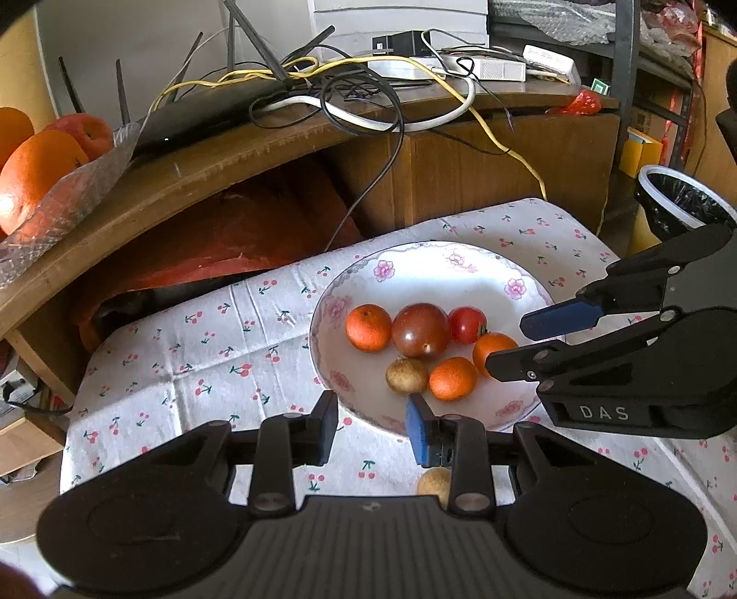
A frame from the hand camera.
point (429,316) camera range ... 22.5 centimeters
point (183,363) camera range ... 26.4 centimeters
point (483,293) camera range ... 27.6 centimeters
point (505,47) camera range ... 54.9 centimeters
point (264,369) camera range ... 25.5 centimeters
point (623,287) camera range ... 13.8 centimeters
